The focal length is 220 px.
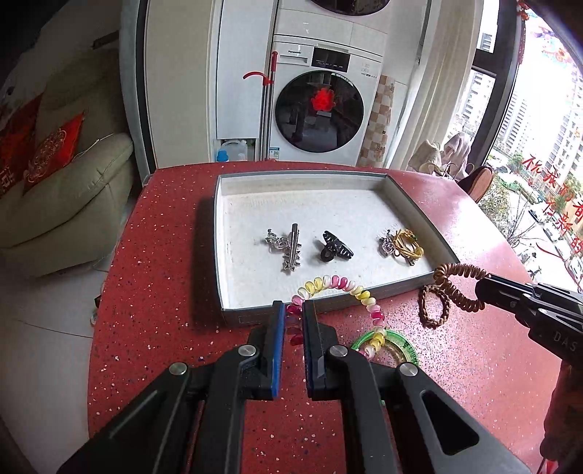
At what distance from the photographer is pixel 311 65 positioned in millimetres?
834

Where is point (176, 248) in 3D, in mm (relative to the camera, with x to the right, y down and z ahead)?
(-144, -2, 249)

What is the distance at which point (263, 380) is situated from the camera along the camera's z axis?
0.069 metres

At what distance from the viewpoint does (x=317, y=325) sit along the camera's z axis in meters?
0.097

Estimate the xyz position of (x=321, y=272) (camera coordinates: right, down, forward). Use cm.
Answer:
(3.0, 2.6, 24.5)

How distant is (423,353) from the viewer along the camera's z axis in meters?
0.191

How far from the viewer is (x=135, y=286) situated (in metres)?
0.205

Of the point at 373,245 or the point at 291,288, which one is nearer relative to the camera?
the point at 291,288

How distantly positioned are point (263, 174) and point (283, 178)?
3.1cm

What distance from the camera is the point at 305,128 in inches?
43.34

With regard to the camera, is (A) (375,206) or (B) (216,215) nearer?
(B) (216,215)

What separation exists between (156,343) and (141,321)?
0.031 m

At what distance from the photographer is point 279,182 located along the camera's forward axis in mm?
330

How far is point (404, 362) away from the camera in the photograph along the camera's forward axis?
68 millimetres

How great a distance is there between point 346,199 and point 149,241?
11.69 inches

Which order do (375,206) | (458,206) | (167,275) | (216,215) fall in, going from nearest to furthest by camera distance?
(167,275), (216,215), (375,206), (458,206)

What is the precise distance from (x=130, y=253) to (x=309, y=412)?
269 millimetres

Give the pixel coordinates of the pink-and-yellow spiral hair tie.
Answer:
[343,288]
